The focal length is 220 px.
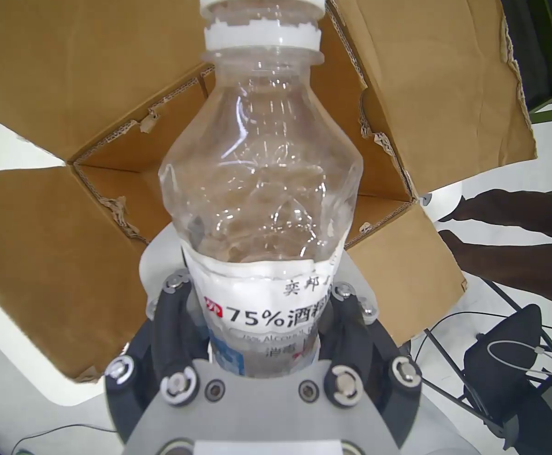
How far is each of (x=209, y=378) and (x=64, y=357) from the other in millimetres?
132

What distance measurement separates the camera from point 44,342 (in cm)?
11.2

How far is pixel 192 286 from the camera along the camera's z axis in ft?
0.308

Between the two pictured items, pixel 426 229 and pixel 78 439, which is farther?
pixel 78 439

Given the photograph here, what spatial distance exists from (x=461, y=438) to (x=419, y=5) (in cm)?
66.0

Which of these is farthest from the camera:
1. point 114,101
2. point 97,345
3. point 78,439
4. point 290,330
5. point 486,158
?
point 78,439

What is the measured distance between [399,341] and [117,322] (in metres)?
0.277

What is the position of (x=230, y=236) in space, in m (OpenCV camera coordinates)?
(-0.014, 0.003, 0.069)

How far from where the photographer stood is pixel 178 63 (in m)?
0.184

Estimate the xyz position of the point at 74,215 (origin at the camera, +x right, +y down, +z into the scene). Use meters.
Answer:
(-0.168, -0.010, 0.169)

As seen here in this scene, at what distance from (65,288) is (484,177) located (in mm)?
1715

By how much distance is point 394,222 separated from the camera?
0.263m

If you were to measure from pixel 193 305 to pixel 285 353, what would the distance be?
0.141 feet

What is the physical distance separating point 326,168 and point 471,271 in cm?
120.9

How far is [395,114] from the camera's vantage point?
239 millimetres

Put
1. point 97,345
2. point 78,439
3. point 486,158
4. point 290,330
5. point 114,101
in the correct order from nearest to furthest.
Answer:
point 290,330 → point 97,345 → point 114,101 → point 486,158 → point 78,439

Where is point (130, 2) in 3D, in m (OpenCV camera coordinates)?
(-0.099, -0.155, 0.136)

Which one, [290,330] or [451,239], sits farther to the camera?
[451,239]

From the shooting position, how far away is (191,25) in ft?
0.547

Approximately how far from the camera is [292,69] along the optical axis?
6.8cm

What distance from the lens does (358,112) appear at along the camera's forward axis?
26.6 cm

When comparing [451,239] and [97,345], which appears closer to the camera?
[97,345]

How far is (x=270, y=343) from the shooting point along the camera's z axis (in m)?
0.083
